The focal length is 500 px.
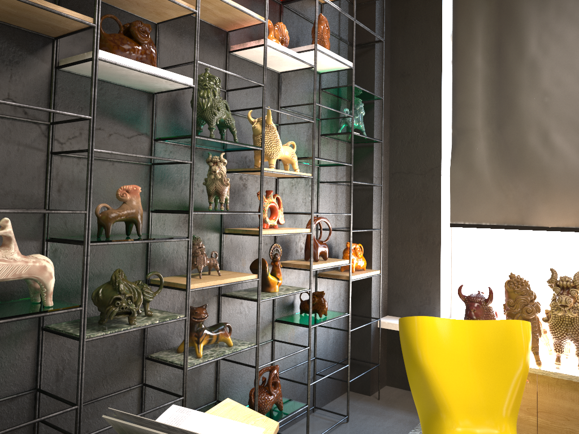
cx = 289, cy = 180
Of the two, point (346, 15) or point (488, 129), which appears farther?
point (488, 129)

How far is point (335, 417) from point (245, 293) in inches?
52.1

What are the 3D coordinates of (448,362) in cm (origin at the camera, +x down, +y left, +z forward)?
(89, -78, 245)

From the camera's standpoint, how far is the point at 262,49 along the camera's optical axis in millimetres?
2741

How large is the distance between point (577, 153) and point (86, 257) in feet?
10.3

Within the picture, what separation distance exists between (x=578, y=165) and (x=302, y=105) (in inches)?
75.3

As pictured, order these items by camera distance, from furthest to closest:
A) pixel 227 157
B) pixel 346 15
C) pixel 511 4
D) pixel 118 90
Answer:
pixel 511 4, pixel 346 15, pixel 227 157, pixel 118 90

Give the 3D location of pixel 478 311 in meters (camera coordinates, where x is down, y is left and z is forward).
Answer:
(0.79, -1.14, 3.02)

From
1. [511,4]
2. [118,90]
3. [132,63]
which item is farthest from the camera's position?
[511,4]

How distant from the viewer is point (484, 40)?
12.4ft

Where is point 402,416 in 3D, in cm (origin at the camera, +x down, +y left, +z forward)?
(163, -78, 346)

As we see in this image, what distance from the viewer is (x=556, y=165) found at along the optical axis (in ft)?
11.2

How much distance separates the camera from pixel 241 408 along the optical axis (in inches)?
79.3

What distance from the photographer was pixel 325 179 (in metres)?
3.66

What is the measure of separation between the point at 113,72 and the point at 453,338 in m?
2.02

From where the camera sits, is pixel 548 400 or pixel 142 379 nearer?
pixel 142 379

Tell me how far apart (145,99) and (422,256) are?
2.56 m

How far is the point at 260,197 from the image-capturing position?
8.49ft

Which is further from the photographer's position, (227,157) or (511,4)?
(511,4)

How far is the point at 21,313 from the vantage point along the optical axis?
1598 mm

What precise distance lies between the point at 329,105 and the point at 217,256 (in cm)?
166

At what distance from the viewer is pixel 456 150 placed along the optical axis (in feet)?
12.6

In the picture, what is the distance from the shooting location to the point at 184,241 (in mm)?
2511
